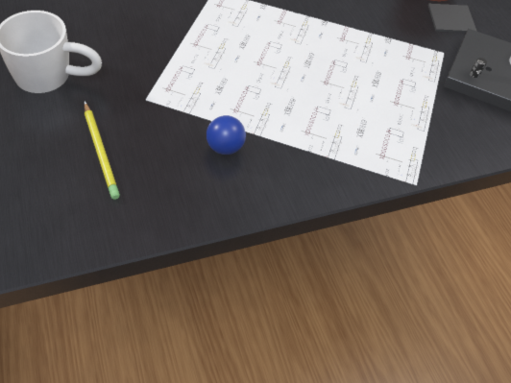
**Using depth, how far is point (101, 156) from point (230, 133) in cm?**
13 cm

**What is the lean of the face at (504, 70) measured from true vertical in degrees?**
90 degrees

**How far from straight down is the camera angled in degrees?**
35 degrees

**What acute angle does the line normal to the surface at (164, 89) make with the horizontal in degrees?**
90 degrees

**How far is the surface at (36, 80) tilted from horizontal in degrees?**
83 degrees

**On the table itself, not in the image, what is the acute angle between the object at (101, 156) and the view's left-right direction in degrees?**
67 degrees

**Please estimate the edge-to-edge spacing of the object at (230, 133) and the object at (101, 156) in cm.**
10 cm

